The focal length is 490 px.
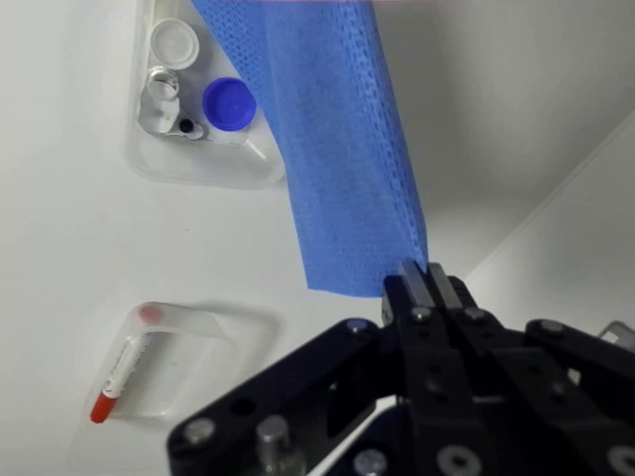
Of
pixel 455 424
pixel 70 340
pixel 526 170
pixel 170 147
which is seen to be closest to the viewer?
pixel 455 424

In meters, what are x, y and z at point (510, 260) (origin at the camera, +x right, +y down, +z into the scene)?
(0.242, 0.028, 0.594)

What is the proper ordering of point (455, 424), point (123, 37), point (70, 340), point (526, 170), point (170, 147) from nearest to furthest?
point (455, 424) < point (123, 37) < point (170, 147) < point (70, 340) < point (526, 170)

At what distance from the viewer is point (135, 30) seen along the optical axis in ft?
1.084

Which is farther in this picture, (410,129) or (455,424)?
(410,129)

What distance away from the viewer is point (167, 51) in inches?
13.39

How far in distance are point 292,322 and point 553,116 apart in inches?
14.32

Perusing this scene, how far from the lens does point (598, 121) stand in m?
0.547

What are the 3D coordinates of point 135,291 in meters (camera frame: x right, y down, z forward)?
(-0.160, 0.048, 0.436)

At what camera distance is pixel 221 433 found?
0.088 metres

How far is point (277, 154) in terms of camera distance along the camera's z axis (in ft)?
1.370

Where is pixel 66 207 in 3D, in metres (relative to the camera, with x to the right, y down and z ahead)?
(-0.188, -0.023, 0.374)

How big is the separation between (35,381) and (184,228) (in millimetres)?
194

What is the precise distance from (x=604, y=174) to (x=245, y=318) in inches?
17.58

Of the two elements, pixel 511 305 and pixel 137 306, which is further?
pixel 511 305

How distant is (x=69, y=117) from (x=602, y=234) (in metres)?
0.545

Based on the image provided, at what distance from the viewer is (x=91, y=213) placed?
1.261 feet

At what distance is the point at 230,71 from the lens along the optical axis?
14.44 inches

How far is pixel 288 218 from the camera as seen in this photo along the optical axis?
457mm

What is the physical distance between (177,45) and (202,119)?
0.184 feet

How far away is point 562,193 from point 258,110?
1.307 feet

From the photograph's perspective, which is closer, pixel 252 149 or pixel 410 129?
pixel 252 149

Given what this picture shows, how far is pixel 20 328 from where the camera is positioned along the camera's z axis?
1.354 feet
